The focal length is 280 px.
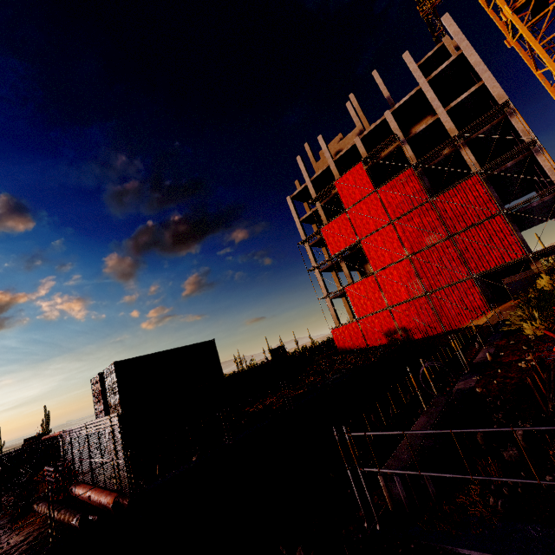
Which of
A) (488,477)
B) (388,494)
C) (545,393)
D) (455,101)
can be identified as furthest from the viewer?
(455,101)

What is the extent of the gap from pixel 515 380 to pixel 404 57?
113 ft

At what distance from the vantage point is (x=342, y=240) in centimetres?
3278

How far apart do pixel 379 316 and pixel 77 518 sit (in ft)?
91.3

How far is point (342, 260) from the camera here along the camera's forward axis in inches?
1291

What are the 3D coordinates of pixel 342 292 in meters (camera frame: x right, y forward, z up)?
(8.36, 35.44, -1.94)

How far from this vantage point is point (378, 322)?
98.6 ft

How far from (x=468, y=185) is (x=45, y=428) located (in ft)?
281

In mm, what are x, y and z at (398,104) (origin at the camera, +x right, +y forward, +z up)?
(13153, 30172, 18810)

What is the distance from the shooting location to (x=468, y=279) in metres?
24.4

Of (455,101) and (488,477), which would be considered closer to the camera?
(488,477)

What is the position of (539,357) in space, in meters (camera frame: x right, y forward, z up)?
(8.04, 8.50, -2.46)

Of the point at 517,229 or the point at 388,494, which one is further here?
the point at 517,229

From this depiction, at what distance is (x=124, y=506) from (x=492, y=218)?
29.4m

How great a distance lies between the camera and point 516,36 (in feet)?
48.0

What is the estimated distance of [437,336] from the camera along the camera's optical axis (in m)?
24.5

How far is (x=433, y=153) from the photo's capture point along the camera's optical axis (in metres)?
26.7

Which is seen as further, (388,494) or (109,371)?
(109,371)

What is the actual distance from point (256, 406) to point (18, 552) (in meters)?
12.5

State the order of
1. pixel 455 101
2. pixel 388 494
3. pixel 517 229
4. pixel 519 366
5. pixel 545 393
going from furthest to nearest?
1. pixel 455 101
2. pixel 517 229
3. pixel 519 366
4. pixel 545 393
5. pixel 388 494

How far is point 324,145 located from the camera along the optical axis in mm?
36312

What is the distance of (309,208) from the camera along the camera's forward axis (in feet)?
142

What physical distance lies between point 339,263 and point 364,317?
8752 mm
